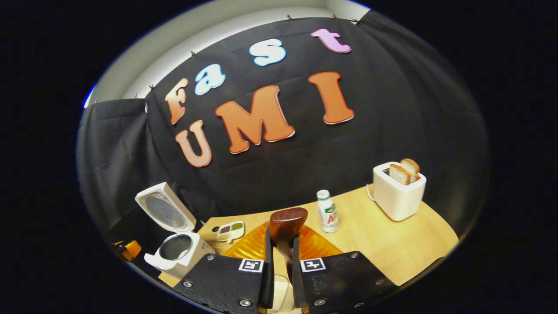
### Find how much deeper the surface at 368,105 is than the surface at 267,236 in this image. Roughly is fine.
43 cm

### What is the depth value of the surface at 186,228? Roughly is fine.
39 cm

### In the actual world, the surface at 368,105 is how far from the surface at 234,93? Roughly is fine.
68 cm

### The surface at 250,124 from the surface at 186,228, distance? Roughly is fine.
61 cm

